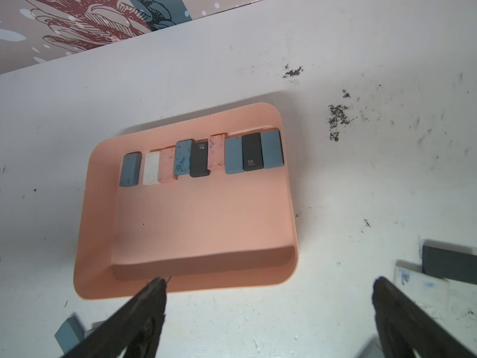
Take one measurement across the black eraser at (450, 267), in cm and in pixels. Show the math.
True size ≈ 2.5 cm
Edge pixels: (449, 278), (454, 251)
Apparent size = √((454 − 449)² + (278 − 251)²) = 27 px
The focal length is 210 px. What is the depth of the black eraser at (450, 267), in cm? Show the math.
Distance from the camera = focal length × true size / apparent size = 210 × 2.5 / 27 = 19.4 cm
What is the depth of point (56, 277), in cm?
30.3
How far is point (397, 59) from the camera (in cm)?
27.0
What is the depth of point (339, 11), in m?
0.307
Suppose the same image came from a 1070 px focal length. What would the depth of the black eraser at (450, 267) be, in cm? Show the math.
Distance from the camera = focal length × true size / apparent size = 1070 × 2.5 / 27 = 99.1 cm
